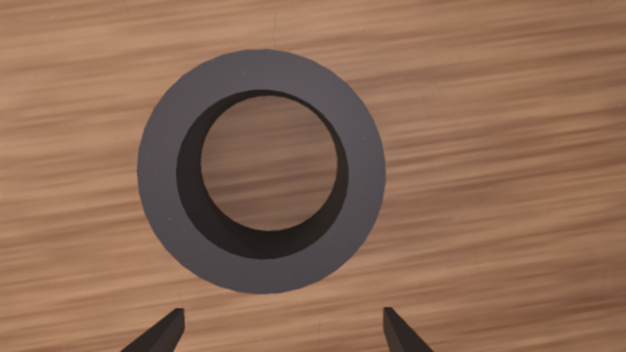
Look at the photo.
Could you estimate how far the surface at (413, 23) is from the camera?
=> Looking through the camera, the surface at (413, 23) is about 22 cm away.
Quick one: the surface at (26, 30) or the surface at (213, 64), which is farther out from the camera?
=> As for the surface at (213, 64) and the surface at (26, 30), the farther away is the surface at (26, 30).
Which of the surface at (198, 67) or the surface at (60, 211) is the shorter distance from the camera?
=> From the camera's viewpoint, the closer of the surface at (198, 67) and the surface at (60, 211) is the surface at (198, 67).
distance camera the surface at (465, 45)
=> In camera coordinates, the surface at (465, 45) has a depth of 22 cm.
